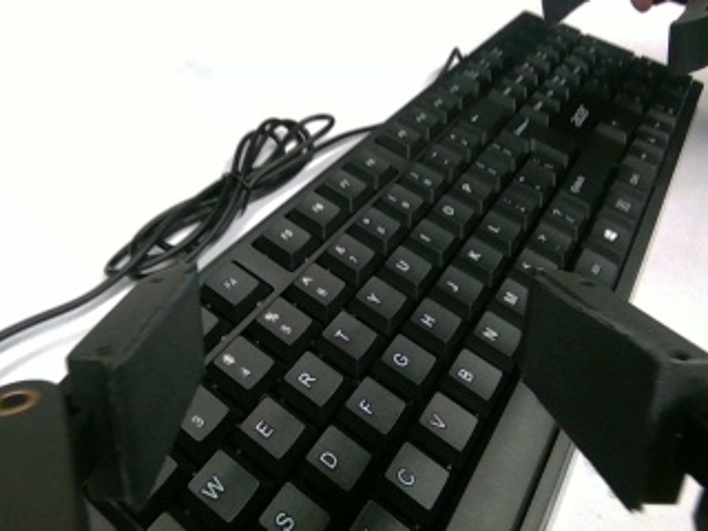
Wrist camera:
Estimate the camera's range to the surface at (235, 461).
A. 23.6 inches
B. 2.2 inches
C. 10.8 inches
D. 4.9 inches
D.
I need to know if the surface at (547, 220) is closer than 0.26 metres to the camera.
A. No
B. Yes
B.
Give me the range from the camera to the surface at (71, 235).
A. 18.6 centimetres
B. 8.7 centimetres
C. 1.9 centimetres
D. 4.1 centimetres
A.
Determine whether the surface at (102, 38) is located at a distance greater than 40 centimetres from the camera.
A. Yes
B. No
B.
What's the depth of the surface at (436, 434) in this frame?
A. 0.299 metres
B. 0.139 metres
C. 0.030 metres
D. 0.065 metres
B.
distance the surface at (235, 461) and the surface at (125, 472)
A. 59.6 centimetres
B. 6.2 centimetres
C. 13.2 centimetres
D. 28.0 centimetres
B.
